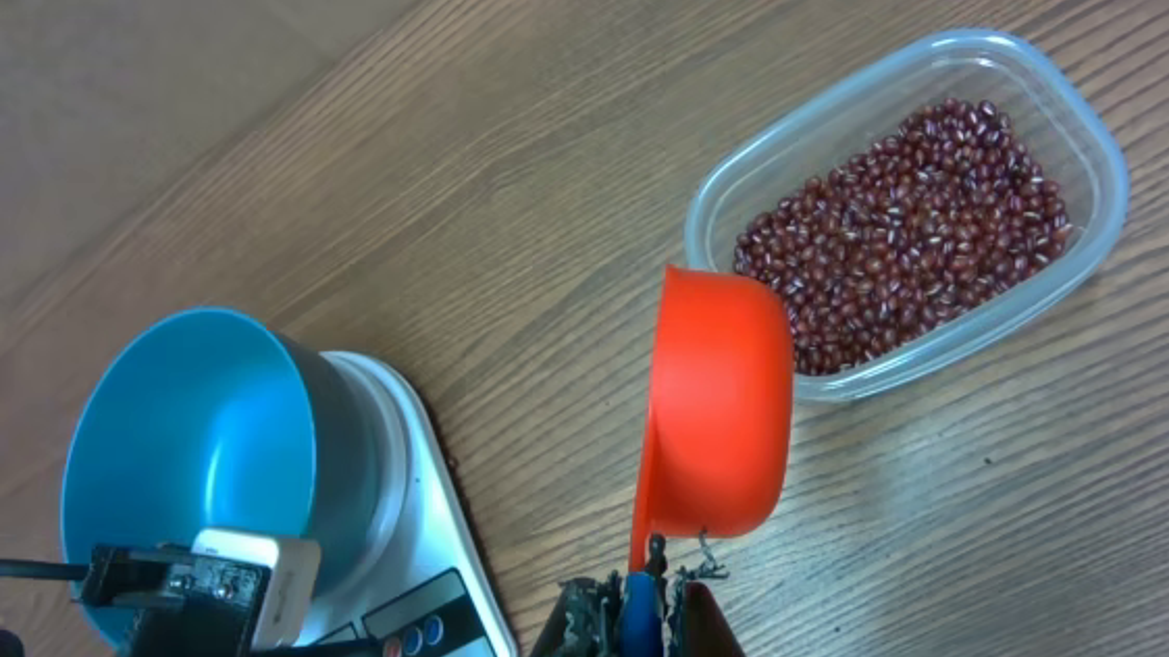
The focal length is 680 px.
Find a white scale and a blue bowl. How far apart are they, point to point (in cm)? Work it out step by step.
White scale: at (412, 599), depth ≈ 36.1 cm
Blue bowl: at (223, 441), depth ≈ 39.3 cm
Offset in the image plane ≈ 14.8 cm
Depth offset = 39.3 - 36.1 = 3.2 cm
Distance = √(offset in the image plane² + depth offset²) = √(14.8² + 3.2²) = 15.1 cm
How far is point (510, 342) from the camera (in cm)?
39.5
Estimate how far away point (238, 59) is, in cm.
45.9
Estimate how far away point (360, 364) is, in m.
0.394
